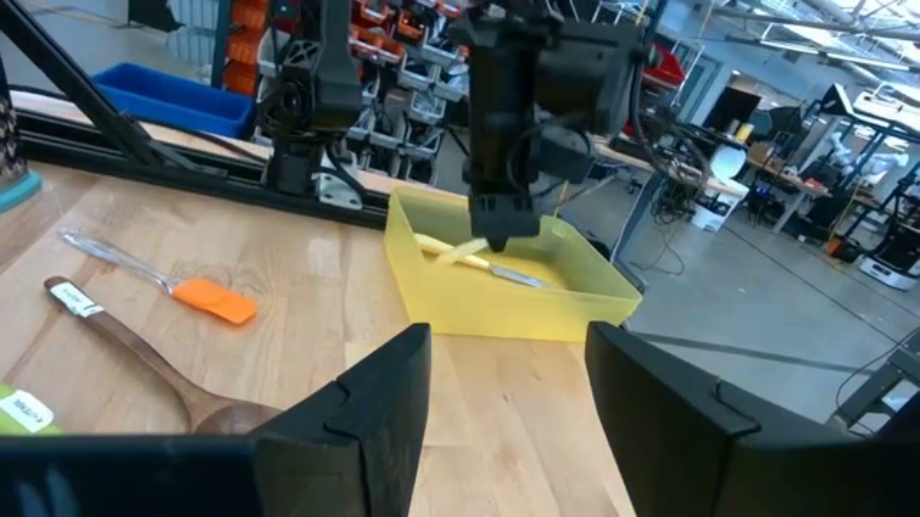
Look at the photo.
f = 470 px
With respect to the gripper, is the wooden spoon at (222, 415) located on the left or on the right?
Left for the wooden spoon at (222, 415).
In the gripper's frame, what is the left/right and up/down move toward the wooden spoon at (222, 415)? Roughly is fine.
It's 6 in left and 5 in down.
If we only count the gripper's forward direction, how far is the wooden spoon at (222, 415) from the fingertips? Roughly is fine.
Around 5 in forward.
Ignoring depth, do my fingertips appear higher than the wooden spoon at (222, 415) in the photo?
Yes.
